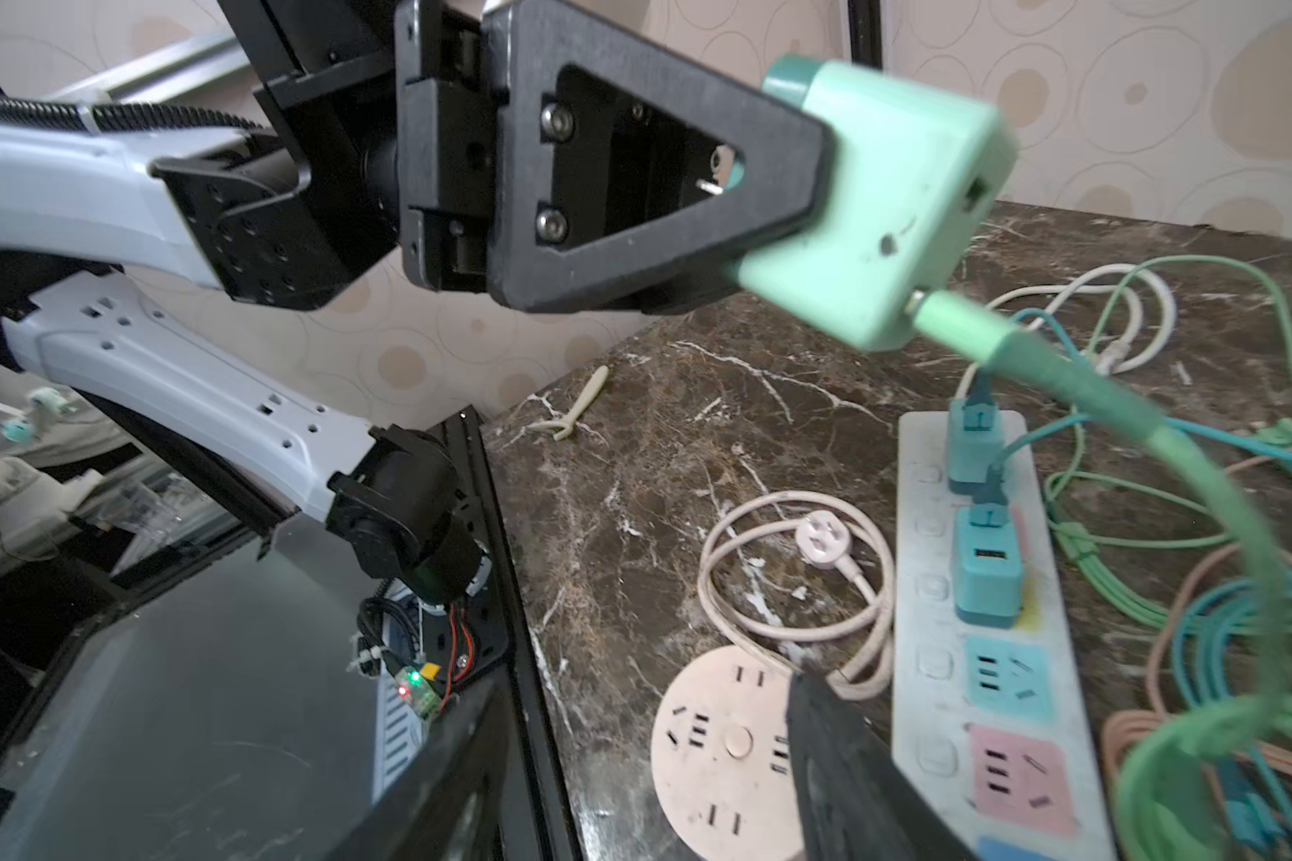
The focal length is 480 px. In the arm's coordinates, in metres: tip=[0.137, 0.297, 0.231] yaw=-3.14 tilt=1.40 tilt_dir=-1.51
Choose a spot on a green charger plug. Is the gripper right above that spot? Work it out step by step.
Green charger plug: pixel (924, 145)
Spot straight below the gripper: below the image
Gap right in the image: about 0.071 m
Gap up in the image: about 0.044 m
Image right, in the arm's axes = (cos(yaw), sin(yaw)) = (cos(-3.14), sin(-3.14)) = (-1.000, -0.002)
Image up, in the arm's axes = (-sin(yaw), cos(yaw)) = (0.002, -1.000)
Move = gap right * image right + gap up * image up = 0.071 * (-1.000, -0.002) + 0.044 * (0.002, -1.000) = (-0.071, -0.044) m
Goal = tip + move = (0.137, 0.297) + (-0.071, -0.044) = (0.066, 0.253) m
Length of the move = sqrt((-0.071)^2 + (-0.044)^2) = 0.084 m
Lined up (within 0.02 m)? 0.084 >= 0.02, so no
